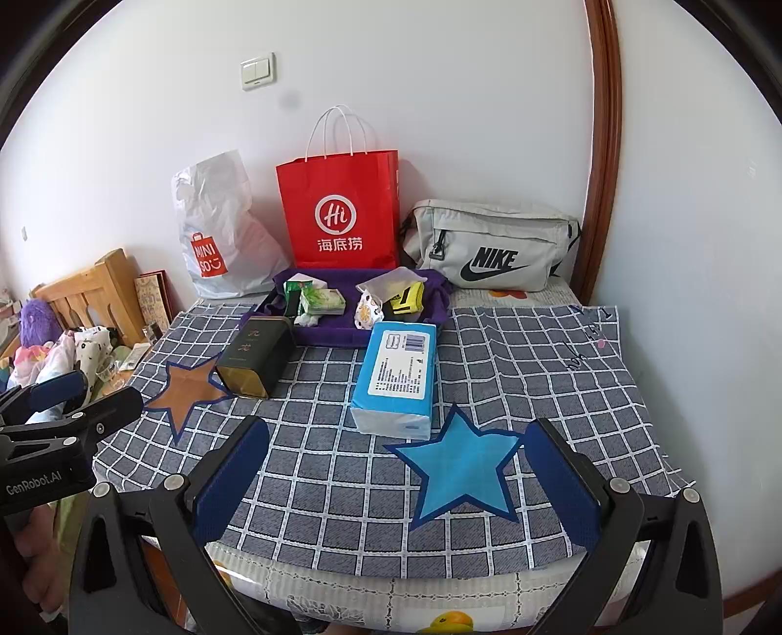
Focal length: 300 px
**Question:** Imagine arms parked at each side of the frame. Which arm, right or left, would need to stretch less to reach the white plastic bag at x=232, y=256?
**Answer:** Left.

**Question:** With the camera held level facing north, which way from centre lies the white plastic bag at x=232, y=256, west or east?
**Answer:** West.

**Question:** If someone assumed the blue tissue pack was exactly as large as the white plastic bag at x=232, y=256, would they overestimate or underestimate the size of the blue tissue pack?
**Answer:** Overestimate.

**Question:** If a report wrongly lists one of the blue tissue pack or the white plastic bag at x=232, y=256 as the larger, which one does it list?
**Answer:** The blue tissue pack.

